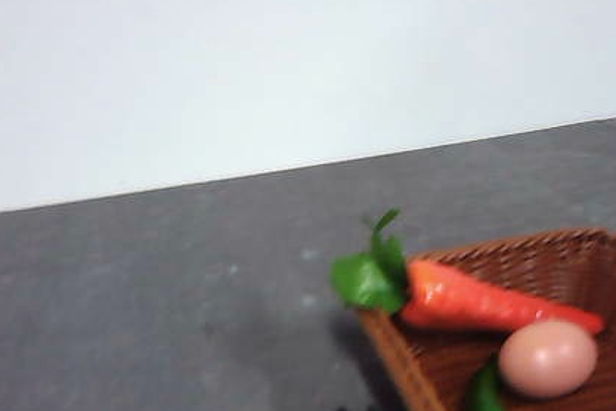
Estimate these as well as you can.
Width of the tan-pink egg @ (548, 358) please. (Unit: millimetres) 55mm
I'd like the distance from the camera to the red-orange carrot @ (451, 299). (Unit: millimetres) 400mm
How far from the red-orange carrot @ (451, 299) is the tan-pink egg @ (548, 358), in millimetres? 65mm
